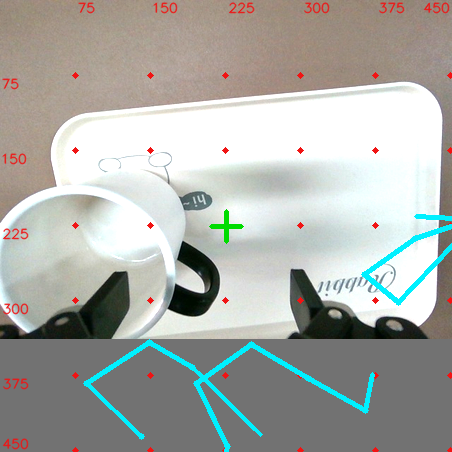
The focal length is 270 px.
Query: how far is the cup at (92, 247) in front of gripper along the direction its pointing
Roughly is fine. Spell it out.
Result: Six centimetres
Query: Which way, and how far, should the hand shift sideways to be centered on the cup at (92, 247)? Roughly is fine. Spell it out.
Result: Left by ten centimetres
